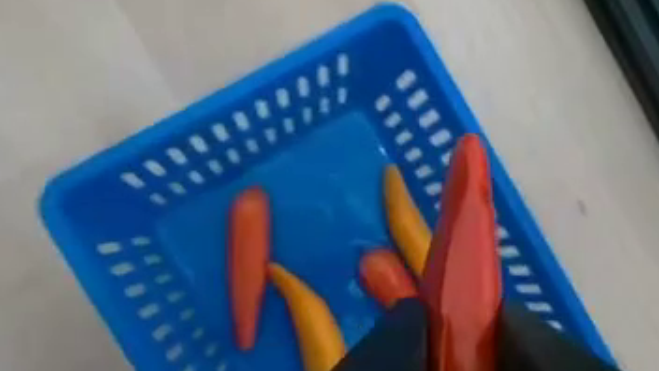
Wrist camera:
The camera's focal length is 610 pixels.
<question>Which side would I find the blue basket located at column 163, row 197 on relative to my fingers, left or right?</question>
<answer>left</answer>
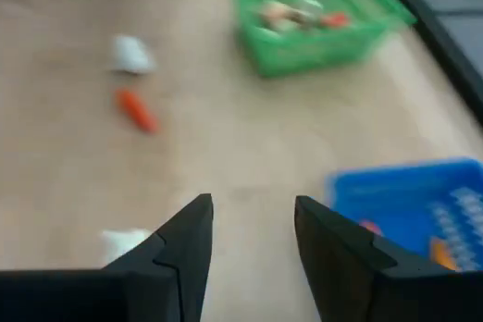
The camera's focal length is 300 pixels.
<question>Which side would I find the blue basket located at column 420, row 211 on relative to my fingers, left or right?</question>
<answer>right</answer>
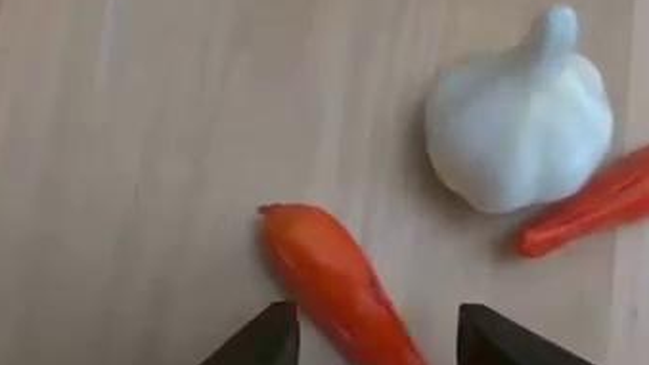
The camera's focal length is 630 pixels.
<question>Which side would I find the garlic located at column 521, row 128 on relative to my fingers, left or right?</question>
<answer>right</answer>
